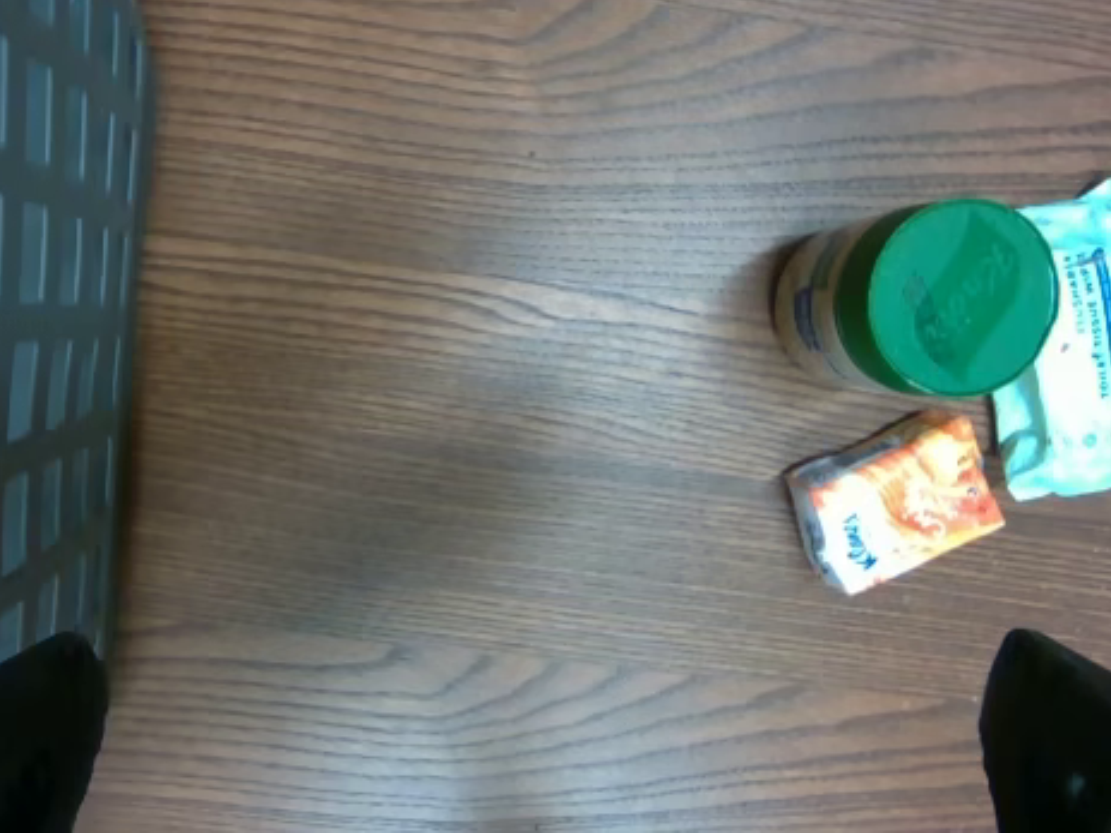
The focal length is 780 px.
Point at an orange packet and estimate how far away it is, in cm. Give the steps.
Position in the image: (891, 498)
Edge pixels: (804, 540), (980, 463)
Apparent span = √((980 − 804)² + (540 − 463)²) = 192 px
Physical span ≈ 7.7 cm
Depth = focal length × physical span ÷ apparent span = 780 × 7.7 ÷ 192 = 31.3 cm
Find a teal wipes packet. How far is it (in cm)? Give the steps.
Position in the image: (1083, 411)
Edge pixels: (1065, 203), (1090, 490)
Apparent span = √((1090 − 1065)² + (490 − 203)²) = 288 px
Physical span ≈ 12.2 cm
Depth = focal length × physical span ÷ apparent span = 780 × 12.2 ÷ 288 = 33.0 cm
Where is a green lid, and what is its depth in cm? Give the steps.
Position in the image: (944, 289)
Edge pixels: (946, 202), (946, 394)
Apparent span = 394 − 202 = 192 px
Physical span ≈ 5.9 cm
Depth = focal length × physical span ÷ apparent span = 780 × 5.9 ÷ 192 = 24.0 cm
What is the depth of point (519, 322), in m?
0.330
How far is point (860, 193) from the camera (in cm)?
33.3
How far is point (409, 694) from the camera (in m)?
0.342
